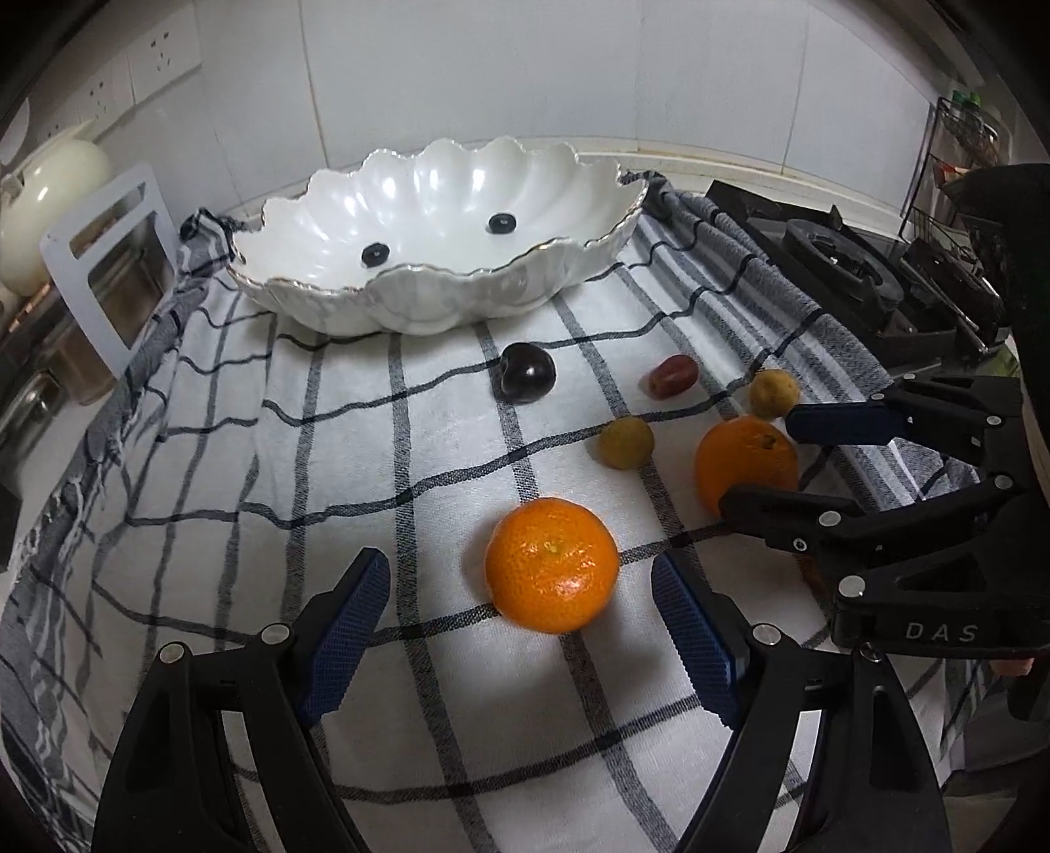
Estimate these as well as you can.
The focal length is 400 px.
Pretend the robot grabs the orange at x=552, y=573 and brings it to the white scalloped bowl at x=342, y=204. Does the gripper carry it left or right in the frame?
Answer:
left
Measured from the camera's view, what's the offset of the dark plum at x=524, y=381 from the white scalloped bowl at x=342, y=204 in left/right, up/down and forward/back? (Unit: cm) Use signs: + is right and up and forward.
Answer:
(15.6, -18.0, -9.8)
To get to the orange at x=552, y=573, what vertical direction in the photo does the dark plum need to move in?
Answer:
down
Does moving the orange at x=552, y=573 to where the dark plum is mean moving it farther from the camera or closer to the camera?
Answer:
farther
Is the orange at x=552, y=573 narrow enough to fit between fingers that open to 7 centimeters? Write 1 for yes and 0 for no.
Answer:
1
